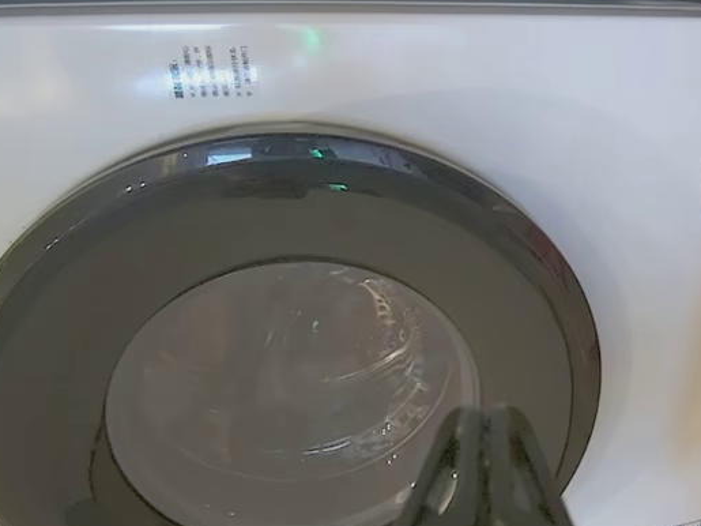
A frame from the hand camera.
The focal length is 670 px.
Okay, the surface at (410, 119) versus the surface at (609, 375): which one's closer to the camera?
the surface at (410, 119)
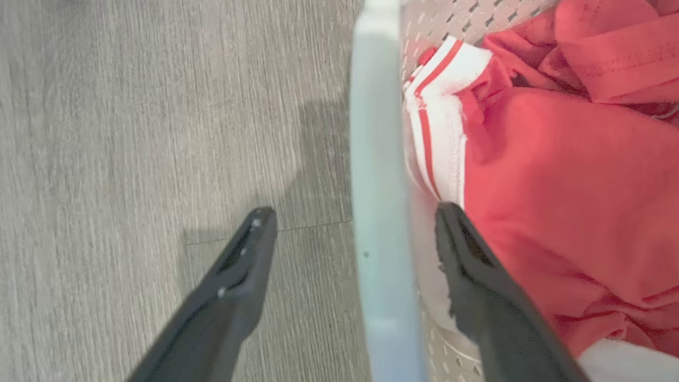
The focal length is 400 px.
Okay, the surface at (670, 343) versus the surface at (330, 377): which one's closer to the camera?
the surface at (670, 343)
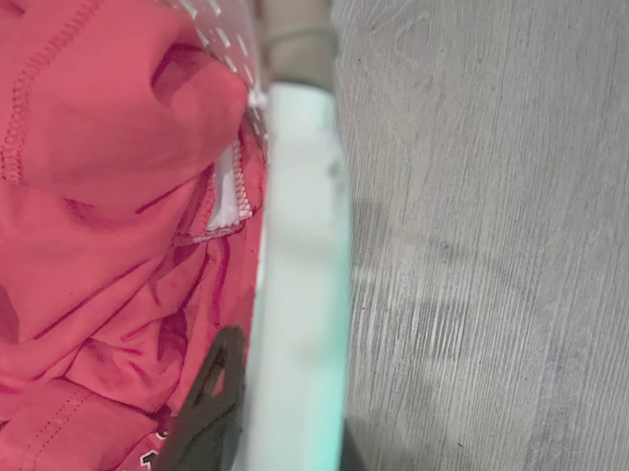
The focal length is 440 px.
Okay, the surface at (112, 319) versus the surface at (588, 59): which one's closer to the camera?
the surface at (112, 319)
